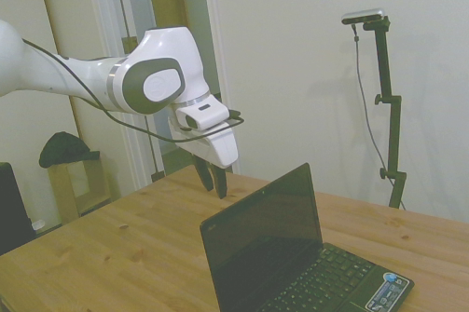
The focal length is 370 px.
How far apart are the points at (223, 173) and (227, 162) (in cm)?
7.8
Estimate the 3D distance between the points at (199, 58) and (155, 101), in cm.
12.3
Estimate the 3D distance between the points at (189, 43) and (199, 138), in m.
0.174
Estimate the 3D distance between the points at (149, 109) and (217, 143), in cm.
12.8
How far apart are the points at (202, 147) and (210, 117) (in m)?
0.082
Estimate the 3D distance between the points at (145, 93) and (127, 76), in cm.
3.6
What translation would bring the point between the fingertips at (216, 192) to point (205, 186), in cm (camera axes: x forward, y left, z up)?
1.2, 2.5, 1.0
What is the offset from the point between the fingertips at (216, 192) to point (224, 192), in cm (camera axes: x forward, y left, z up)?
-3.3, -1.8, 0.6
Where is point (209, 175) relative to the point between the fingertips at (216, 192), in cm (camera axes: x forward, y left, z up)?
1.2, 1.7, 3.3
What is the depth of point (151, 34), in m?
0.601
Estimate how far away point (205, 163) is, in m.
0.768
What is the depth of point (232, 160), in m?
0.648
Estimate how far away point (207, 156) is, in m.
0.680
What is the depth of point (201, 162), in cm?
76.2
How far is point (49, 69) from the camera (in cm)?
56.4
